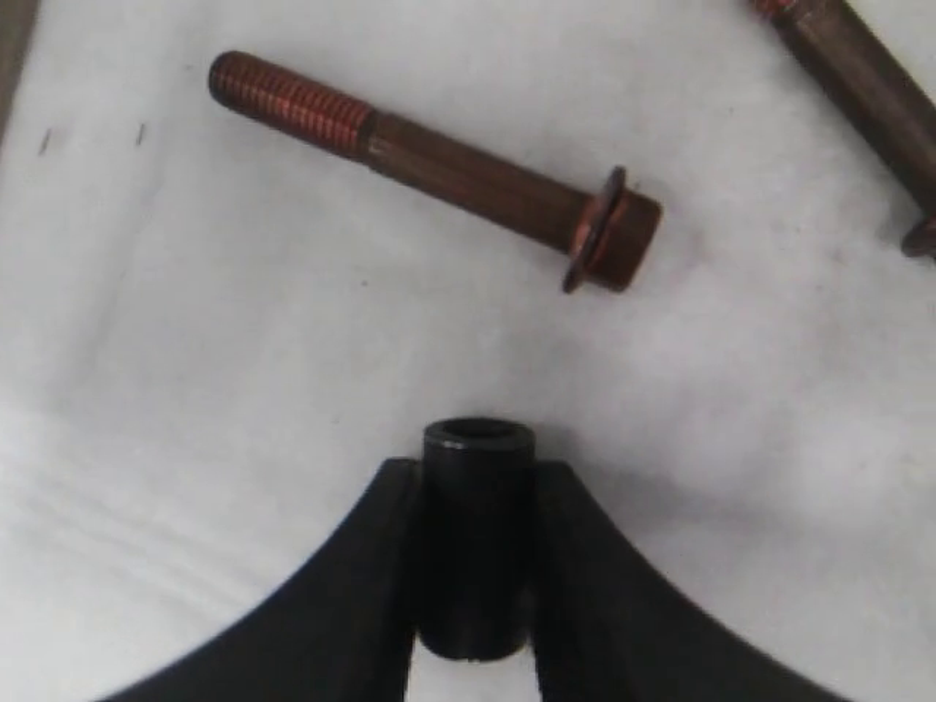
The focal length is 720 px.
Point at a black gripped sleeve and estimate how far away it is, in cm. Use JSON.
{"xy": [478, 555], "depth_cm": 10.4}
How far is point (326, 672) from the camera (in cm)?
6.2
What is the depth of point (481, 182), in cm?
10.8
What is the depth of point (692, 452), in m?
0.12
